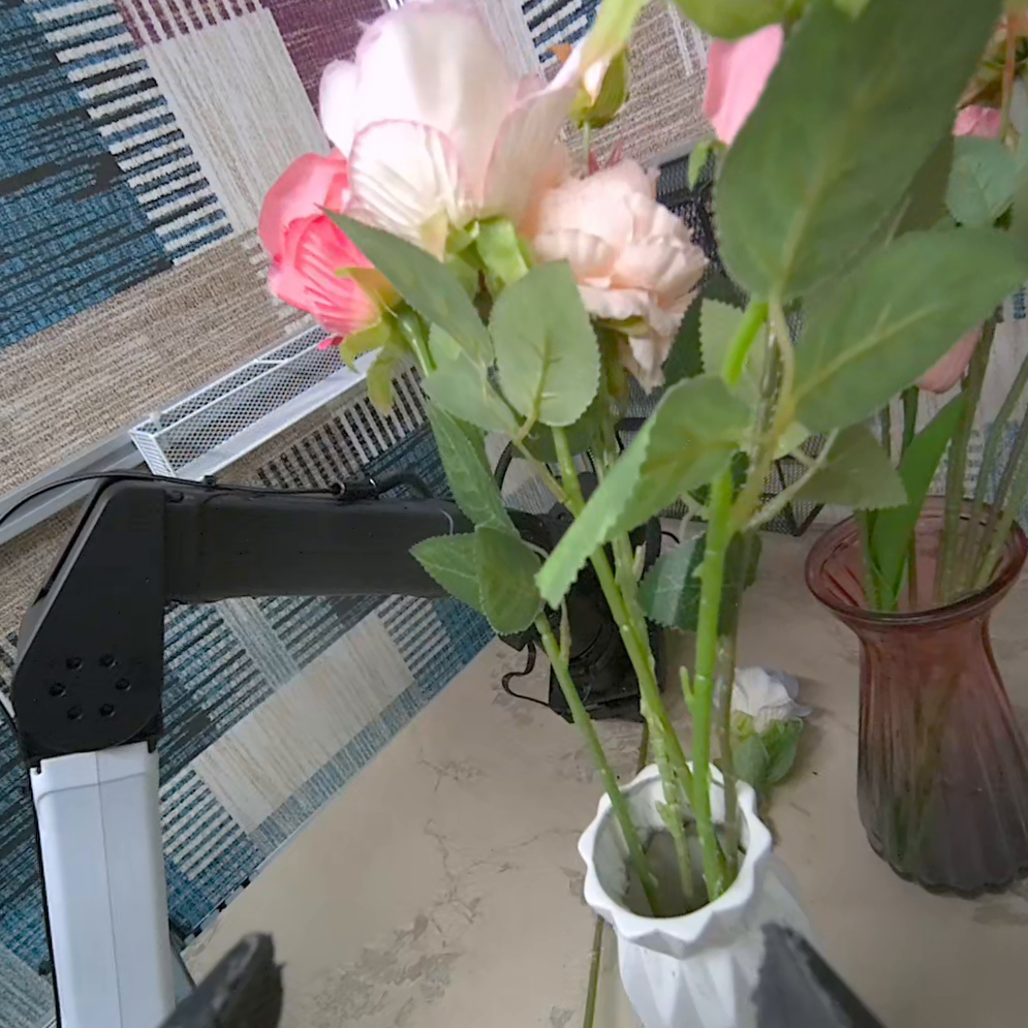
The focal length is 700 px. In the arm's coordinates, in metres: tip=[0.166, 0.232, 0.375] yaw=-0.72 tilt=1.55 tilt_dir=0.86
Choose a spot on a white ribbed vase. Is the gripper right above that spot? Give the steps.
White ribbed vase: pixel (686, 959)
Spot straight below the gripper: below the picture
Gap right in the picture ≈ 0.005 m
Gap up in the picture ≈ 0.093 m
Picture right, in the arm's axes = (cos(yaw), sin(yaw)) = (cos(-0.72), sin(-0.72)) = (0.752, -0.659)
Picture up, in the arm's axes = (-sin(yaw), cos(yaw)) = (0.659, 0.752)
Move = gap right * picture right + gap up * picture up = 0.005 * (0.752, -0.659) + 0.093 * (0.659, 0.752) = (0.065, 0.067) m
Target = tip + move = (0.166, 0.232) + (0.065, 0.067) = (0.231, 0.299) m
Distance to move = sqrt(0.065^2 + 0.067^2) = 0.093 m
Lined up (within 0.02 m)? 0.093 >= 0.02, so no
